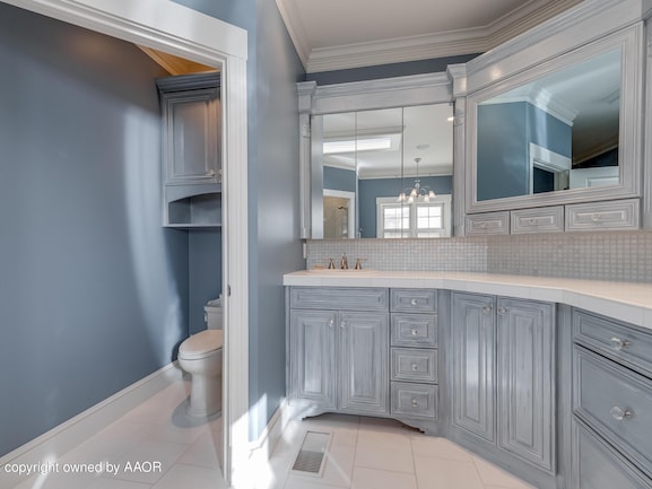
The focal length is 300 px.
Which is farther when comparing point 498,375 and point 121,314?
point 121,314

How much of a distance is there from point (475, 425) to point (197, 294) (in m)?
2.36

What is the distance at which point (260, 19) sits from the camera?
1.60m

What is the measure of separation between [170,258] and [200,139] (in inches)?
40.3

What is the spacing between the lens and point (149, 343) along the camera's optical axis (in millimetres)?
2311

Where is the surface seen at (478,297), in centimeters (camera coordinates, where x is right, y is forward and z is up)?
(83, 166, -29)

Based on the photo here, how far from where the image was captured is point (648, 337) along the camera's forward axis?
3.12ft

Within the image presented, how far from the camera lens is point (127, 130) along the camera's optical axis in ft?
7.02

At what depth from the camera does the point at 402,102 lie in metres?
2.22

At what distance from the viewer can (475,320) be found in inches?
65.8

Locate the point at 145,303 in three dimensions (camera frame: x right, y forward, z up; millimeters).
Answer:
(-1389, 2286, -451)

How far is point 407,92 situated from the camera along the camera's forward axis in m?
2.21

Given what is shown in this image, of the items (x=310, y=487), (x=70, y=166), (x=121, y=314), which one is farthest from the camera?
(x=121, y=314)

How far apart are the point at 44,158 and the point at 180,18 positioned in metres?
1.08

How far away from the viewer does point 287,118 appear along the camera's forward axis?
2.06 m

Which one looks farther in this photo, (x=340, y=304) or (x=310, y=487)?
(x=340, y=304)

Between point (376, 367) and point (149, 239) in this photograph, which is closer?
point (376, 367)

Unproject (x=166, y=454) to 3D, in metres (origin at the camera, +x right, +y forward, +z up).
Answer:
(-0.89, 1.67, -1.18)

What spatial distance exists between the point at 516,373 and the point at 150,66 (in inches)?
127

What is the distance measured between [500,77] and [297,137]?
1.38 m

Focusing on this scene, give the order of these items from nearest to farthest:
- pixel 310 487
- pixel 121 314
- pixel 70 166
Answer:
pixel 310 487
pixel 70 166
pixel 121 314

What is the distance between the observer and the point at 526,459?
147 centimetres

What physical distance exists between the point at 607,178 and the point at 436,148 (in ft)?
3.22
